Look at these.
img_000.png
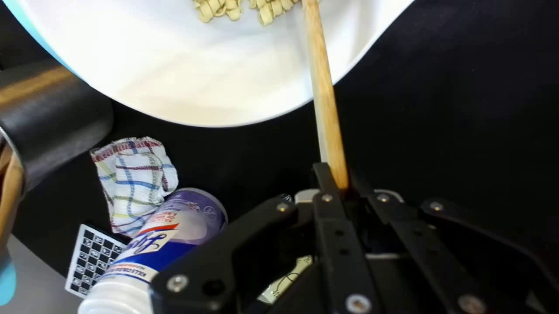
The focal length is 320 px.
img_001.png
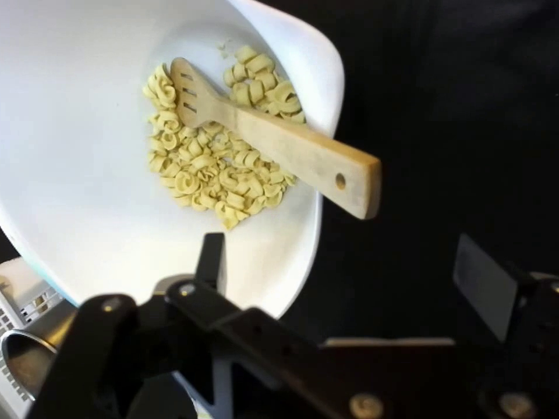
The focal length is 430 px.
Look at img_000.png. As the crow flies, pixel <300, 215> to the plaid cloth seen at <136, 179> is 44.7 centimeters.
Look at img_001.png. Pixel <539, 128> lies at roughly 30.6 centimeters from the camera.
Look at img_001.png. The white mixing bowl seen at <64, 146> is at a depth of 35.8 centimeters.
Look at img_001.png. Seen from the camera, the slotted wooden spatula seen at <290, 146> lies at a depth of 21.7 centimeters.
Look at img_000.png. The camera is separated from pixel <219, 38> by 32.1 centimeters.
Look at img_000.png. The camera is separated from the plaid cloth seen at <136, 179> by 50.4 centimeters.
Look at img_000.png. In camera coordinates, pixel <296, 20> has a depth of 30.9 centimeters.
